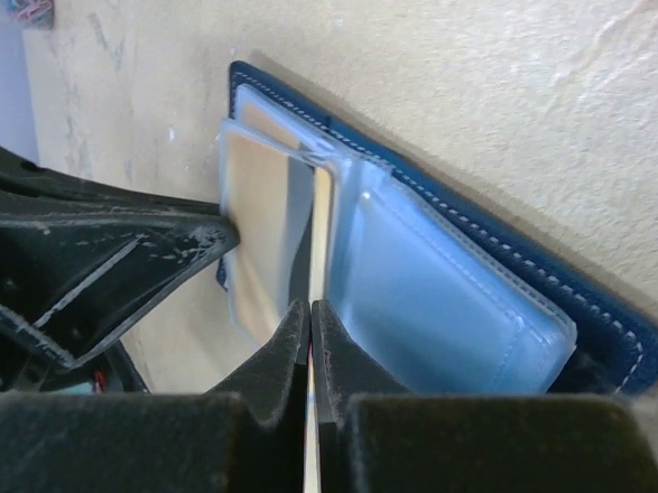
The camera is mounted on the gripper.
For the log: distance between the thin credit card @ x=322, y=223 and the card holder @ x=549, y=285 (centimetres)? 6.7 centimetres
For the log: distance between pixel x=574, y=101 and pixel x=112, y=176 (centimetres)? 32.7 centimetres
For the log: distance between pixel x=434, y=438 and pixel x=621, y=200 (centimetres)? 8.0 centimetres
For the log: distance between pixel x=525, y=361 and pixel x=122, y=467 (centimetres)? 9.0 centimetres
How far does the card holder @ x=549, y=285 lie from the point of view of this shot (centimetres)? 10.2 centimetres
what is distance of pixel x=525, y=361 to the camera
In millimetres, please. 102 millimetres
